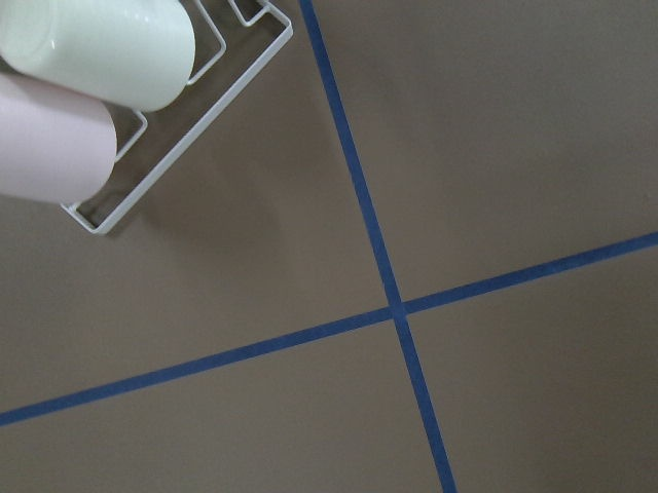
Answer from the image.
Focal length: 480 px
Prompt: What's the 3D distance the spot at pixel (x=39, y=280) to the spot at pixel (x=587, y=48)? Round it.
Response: ~47 cm.

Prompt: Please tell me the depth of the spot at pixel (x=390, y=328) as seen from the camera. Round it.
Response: ~36 cm.

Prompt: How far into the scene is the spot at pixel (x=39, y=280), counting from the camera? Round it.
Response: ~38 cm.

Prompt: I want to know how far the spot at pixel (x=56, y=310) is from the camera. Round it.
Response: ~37 cm.

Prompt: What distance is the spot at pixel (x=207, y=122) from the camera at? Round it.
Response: ~38 cm.

